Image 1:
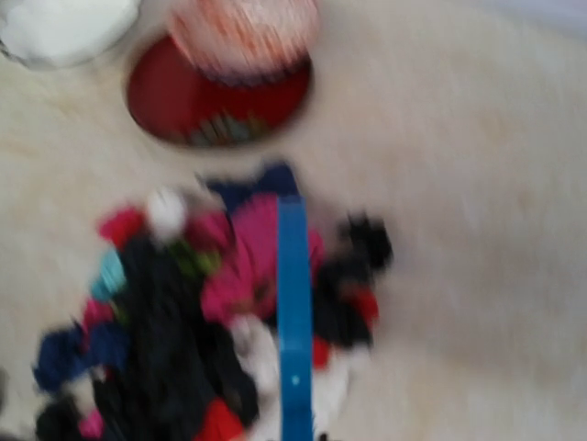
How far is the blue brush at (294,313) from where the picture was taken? Roughly 143 millimetres.
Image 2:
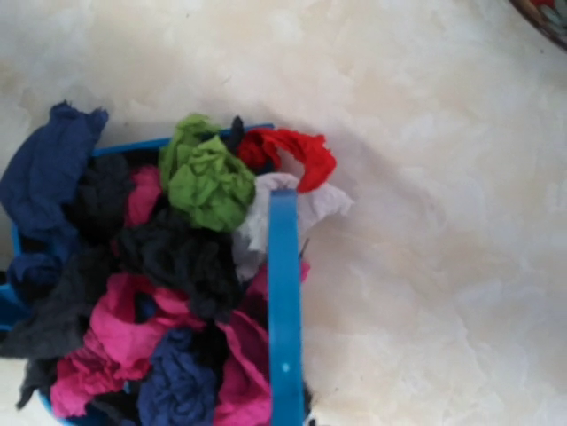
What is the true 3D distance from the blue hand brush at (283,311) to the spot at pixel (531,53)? Roughly 187 millimetres.
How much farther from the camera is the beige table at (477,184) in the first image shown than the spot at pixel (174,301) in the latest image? 217 millimetres.
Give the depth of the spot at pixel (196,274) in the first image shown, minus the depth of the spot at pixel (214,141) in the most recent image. 146 millimetres.
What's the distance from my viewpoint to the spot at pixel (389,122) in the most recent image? Roughly 200 millimetres.
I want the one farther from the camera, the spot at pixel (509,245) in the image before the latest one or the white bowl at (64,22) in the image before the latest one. The white bowl at (64,22) in the image before the latest one.
